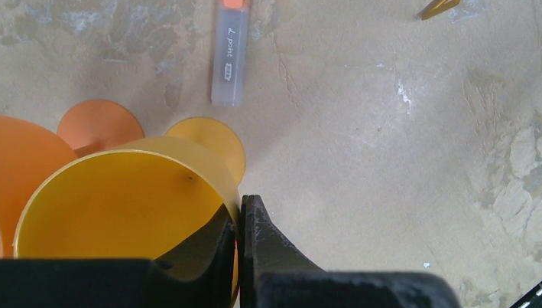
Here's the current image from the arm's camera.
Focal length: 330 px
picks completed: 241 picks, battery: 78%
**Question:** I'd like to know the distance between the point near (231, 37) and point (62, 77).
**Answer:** about 143 mm

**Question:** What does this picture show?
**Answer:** A close view from a gripper camera of a yellow cup-like object at the black gripper, above a scuffed grey surface with a few orange and translucent items on it.

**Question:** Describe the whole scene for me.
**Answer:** A wrist or hand-held camera looks down at a worn, mottled grey surface. A yellow cup-like object is held up close at the black gripper, with orange rounded items beside it and a translucent tube with an orange end lying nearby. A small gold-coloured piece is partly in view at the top edge.

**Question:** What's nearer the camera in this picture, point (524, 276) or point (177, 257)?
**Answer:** point (177, 257)

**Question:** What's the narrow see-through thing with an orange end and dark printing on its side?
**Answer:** It's a translucent plastic tube or case with an orange end.

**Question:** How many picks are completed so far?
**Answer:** 241 picks

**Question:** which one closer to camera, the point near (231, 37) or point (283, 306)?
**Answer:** point (283, 306)

